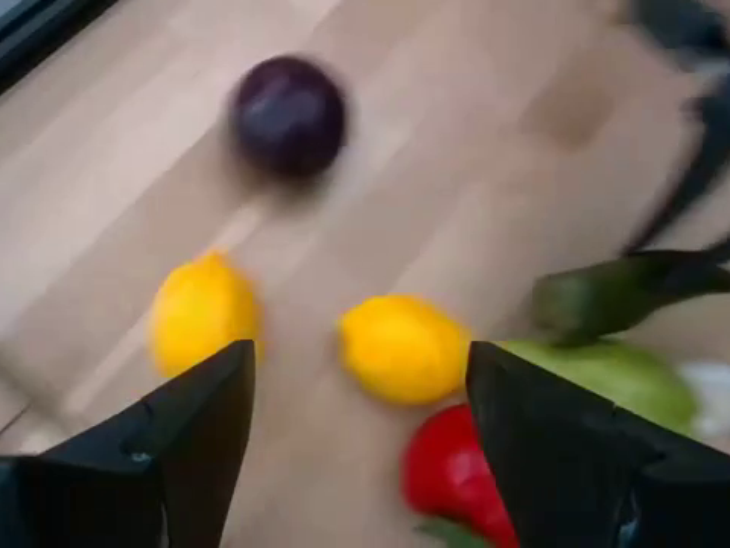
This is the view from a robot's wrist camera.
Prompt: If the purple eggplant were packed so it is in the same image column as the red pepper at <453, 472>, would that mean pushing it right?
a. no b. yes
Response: b

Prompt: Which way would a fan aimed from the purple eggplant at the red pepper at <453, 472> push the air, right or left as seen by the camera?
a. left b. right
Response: b

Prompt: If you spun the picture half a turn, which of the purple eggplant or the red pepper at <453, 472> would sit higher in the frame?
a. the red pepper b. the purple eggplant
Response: a

